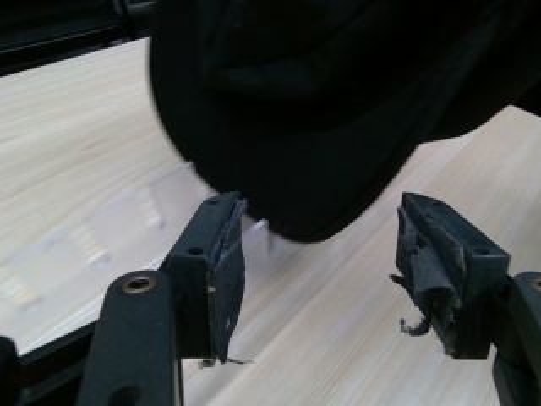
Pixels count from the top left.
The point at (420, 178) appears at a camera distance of 33.7 centimeters.
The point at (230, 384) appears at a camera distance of 20.7 centimeters.
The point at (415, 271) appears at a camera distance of 8.8 centimeters.
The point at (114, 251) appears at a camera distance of 22.2 centimeters.
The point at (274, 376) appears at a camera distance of 21.1 centimeters.
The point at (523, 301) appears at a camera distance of 6.1 centimeters.
